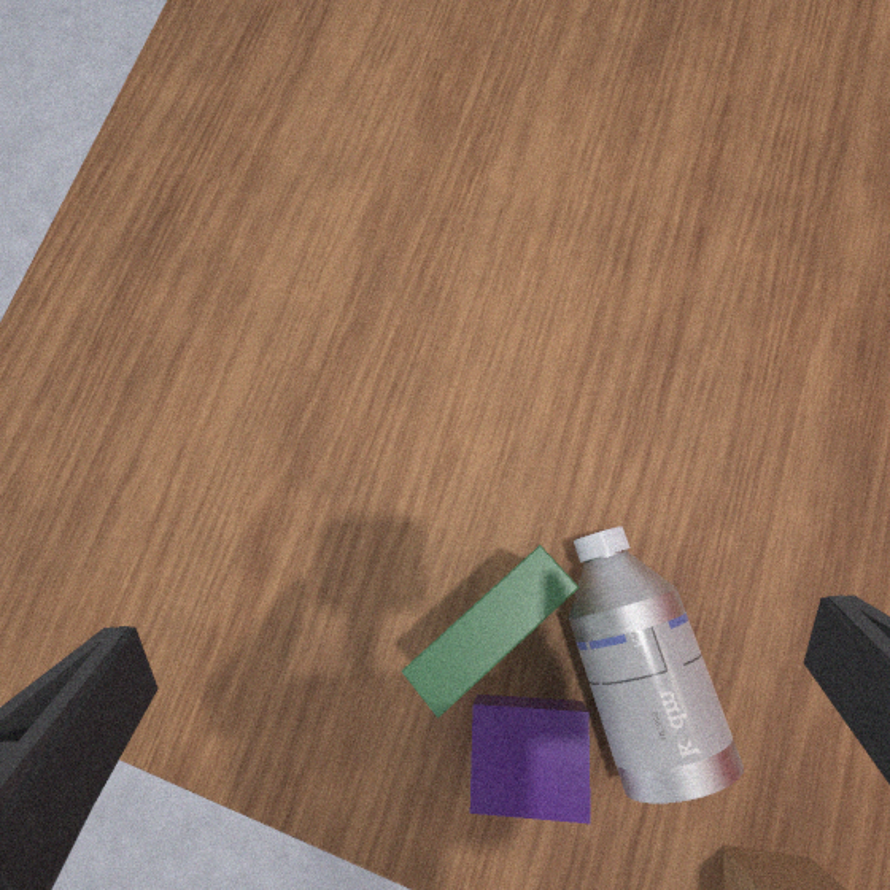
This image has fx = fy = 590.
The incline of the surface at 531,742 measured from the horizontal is 0 deg.
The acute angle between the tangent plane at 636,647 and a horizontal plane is 9 deg.
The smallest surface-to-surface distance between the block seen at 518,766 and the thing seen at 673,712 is 0.006 m.
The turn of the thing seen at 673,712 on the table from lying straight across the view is 74 deg.
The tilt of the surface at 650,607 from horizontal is 16 deg.
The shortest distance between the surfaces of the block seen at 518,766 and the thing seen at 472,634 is 0.012 m.
